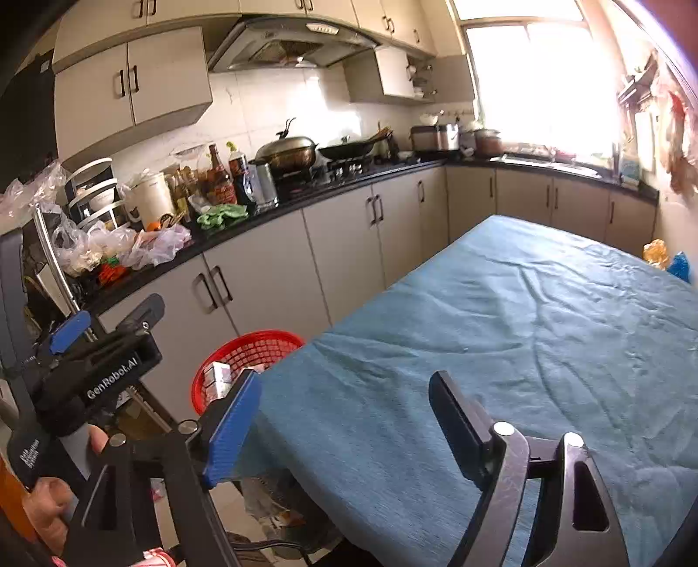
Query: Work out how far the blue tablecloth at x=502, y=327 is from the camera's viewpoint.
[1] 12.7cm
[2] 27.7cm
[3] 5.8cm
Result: [2] 27.7cm
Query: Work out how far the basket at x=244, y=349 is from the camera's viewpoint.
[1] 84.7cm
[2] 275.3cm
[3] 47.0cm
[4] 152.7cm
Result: [3] 47.0cm
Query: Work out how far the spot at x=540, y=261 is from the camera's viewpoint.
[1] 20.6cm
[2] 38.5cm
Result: [2] 38.5cm
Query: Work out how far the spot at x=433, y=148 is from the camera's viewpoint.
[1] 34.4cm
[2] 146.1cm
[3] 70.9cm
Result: [2] 146.1cm
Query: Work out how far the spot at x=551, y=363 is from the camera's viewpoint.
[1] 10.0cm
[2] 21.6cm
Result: [2] 21.6cm
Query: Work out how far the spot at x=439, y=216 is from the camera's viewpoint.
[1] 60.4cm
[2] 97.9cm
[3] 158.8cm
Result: [3] 158.8cm
